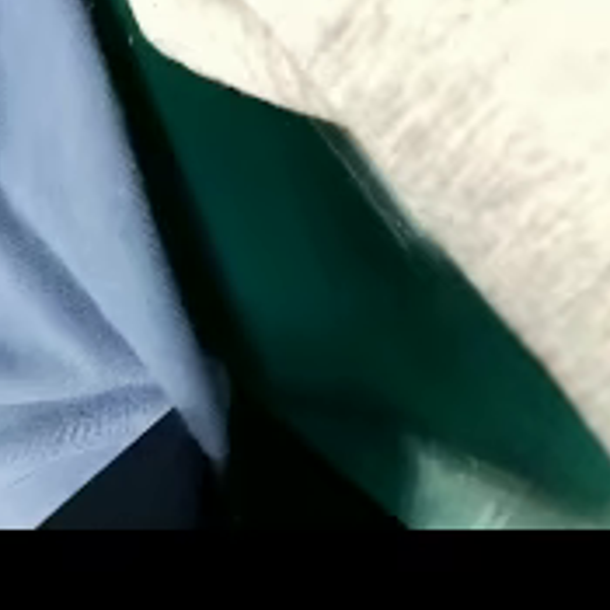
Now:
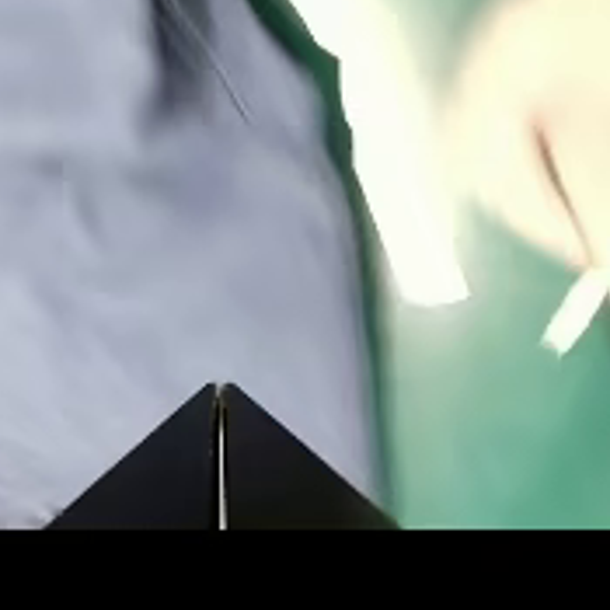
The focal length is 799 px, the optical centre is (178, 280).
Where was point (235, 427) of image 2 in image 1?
on the gripper
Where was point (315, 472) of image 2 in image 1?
on the gripper
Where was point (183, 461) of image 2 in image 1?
on the gripper
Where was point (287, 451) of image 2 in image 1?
on the gripper
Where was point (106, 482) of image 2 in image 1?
on the gripper
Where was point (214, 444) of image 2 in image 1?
on the gripper
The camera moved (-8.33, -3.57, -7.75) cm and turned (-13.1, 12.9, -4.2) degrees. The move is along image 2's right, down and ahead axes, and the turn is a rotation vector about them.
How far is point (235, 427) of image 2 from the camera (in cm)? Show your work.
Same point in image 1: it moves with the camera, so can't triangulate
Depth ≈ 14.0 cm
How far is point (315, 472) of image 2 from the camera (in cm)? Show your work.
Same point in image 1: it moves with the camera, so can't triangulate
Depth ≈ 12.1 cm
